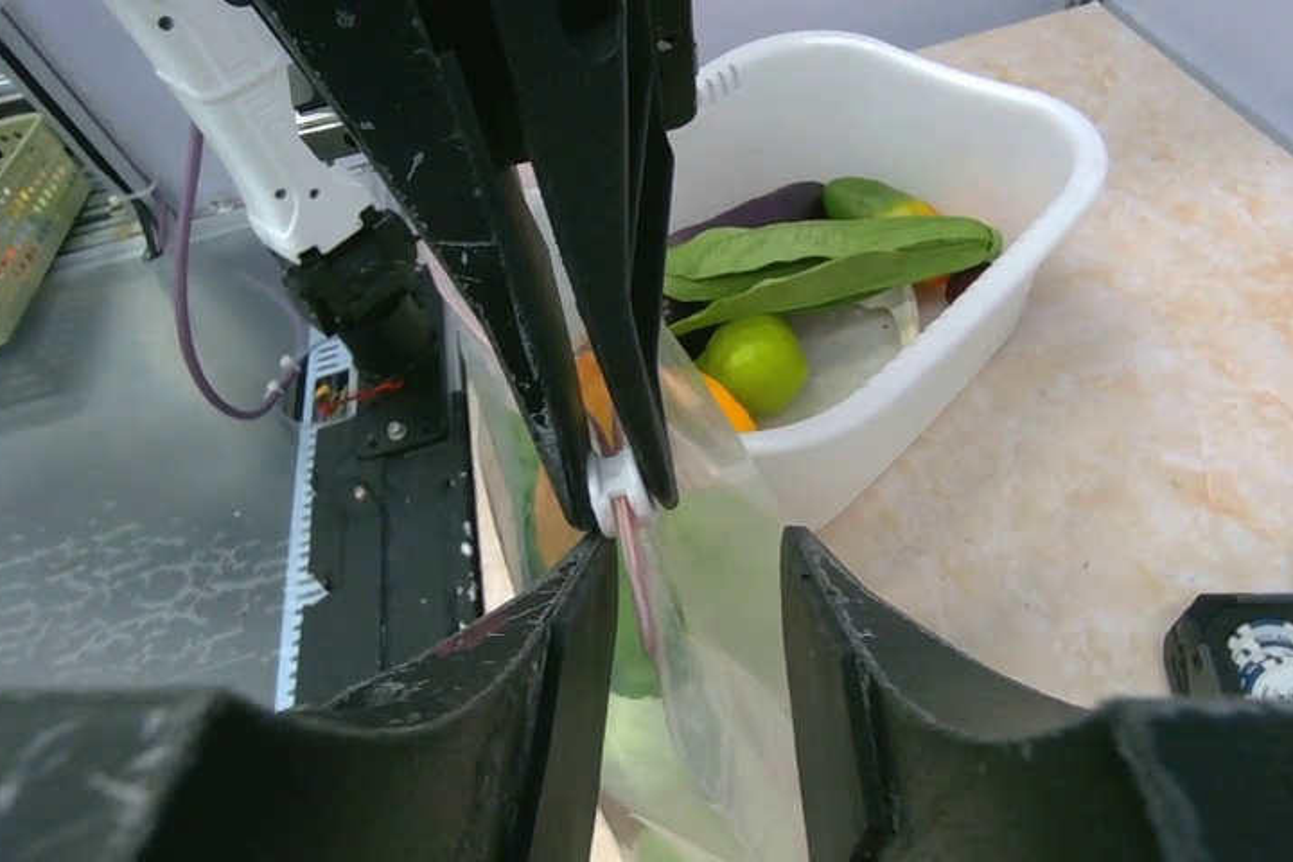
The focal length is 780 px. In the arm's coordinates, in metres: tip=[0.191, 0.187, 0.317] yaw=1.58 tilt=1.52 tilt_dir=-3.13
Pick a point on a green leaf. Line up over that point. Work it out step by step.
Green leaf: pixel (728, 250)
Spot straight below the gripper: (699, 543)
Offset right in the image ≈ -0.010 m (as if seen from straight overhead; perspective puts the point's pixel right of the landing spot)
Offset up in the image ≈ 0.340 m
Image right, in the arm's axes = (cos(yaw), sin(yaw)) = (cos(1.58), sin(1.58)) = (-0.009, 1.000)
Image up, in the arm's axes = (-sin(yaw), cos(yaw)) = (-1.000, -0.009)
Move = offset right × image right + offset up × image up = -0.010 × (-0.009, 1.000) + 0.340 × (-1.000, -0.009) = (-0.340, -0.013) m
New position = tip + move = (0.191, 0.187) + (-0.340, -0.013) = (-0.149, 0.174) m
Distance to move = √((-0.340)² + (-0.013)²) = 0.340 m
Lined up before the move (within 0.02 m)? 0.340 ≥ 0.02, so no
